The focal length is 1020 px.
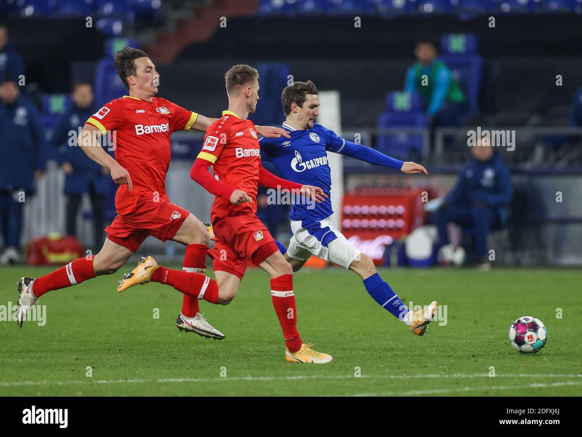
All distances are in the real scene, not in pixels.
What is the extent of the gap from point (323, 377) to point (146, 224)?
1.93 meters

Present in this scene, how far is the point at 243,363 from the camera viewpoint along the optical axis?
6418 millimetres

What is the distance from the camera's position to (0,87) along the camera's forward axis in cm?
1504

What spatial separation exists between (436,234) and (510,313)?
18.3ft

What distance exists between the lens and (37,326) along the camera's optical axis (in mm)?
8383

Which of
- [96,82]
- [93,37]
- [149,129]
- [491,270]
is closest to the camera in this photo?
[149,129]

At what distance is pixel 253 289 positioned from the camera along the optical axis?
11.4 meters

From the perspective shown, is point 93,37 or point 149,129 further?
point 93,37

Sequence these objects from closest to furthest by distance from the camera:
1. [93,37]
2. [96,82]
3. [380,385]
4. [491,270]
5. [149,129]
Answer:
[380,385] < [149,129] < [491,270] < [96,82] < [93,37]

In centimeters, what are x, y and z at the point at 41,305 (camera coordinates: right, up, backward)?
(-245, -85, -1004)

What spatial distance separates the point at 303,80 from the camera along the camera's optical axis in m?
19.6

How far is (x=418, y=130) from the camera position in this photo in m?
15.7

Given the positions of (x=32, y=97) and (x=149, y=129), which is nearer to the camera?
(x=149, y=129)

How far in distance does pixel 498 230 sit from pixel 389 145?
2.89 m

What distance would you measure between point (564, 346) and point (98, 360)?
315cm

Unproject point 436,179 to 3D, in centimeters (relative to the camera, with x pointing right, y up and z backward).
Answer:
(214, 57, -1504)

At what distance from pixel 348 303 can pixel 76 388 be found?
4.88 meters

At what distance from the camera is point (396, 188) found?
14.8 m

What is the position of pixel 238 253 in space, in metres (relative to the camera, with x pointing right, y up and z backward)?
(-0.34, -0.22, -6.66)

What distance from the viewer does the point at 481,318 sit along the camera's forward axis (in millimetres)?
8672

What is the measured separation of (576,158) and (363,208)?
10.6 feet

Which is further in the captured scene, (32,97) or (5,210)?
(32,97)
